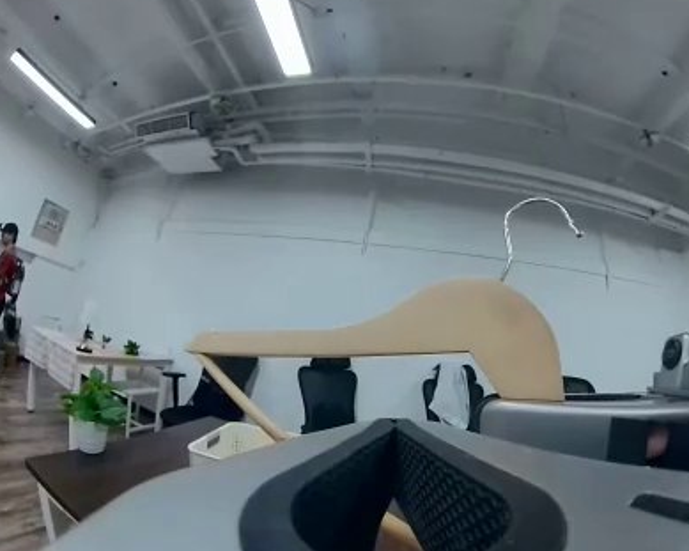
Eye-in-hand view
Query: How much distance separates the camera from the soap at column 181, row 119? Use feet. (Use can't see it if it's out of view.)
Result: can't see it
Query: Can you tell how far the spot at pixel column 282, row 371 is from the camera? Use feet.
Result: Approx. 7.7 ft
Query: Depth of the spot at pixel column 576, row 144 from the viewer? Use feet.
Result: Approx. 6.4 ft
